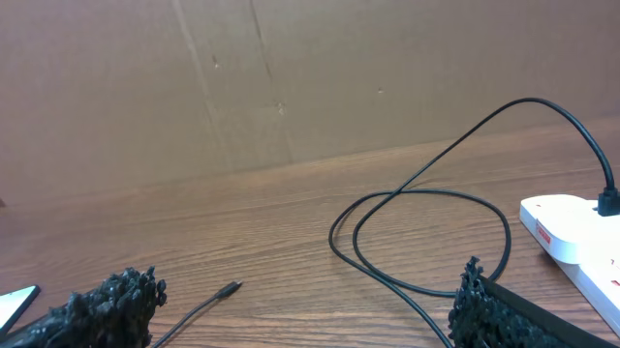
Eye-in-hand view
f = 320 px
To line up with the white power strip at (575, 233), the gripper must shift right.
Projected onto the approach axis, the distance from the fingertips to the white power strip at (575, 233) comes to 143 millimeters.
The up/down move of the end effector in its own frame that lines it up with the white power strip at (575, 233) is 81 millimeters down.
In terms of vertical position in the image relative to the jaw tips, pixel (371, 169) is further up.
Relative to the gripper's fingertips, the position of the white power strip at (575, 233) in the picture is higher.
